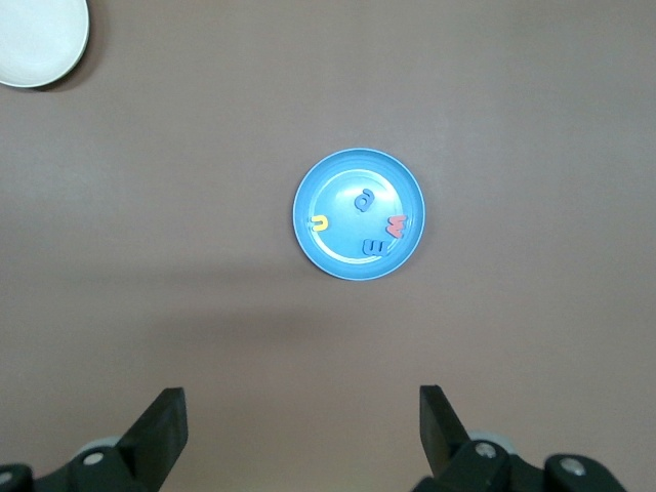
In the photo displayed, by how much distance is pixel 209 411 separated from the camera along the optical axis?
645 millimetres

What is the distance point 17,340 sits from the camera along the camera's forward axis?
2.094 feet

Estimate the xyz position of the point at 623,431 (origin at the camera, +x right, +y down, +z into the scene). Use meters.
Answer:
(0.483, 0.302, 0.648)

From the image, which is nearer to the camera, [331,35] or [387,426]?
[331,35]

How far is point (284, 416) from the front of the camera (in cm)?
64.6

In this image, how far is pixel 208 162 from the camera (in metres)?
0.610

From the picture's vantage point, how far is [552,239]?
0.619 m

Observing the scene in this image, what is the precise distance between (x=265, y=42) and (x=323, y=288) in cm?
38.4

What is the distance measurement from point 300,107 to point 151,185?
0.856ft

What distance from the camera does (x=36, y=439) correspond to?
651mm

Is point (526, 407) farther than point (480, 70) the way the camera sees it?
Yes

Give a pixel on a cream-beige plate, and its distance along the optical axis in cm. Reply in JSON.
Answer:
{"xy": [36, 40], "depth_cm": 58.5}

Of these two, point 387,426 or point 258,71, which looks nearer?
point 258,71

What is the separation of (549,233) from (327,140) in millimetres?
376

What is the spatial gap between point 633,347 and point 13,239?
100.8cm

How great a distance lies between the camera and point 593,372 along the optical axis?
25.15 inches

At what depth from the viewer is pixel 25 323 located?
2.086 feet

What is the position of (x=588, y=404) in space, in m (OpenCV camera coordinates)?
(0.424, 0.257, 0.644)

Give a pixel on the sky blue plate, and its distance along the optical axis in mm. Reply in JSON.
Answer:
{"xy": [334, 186], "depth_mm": 606}
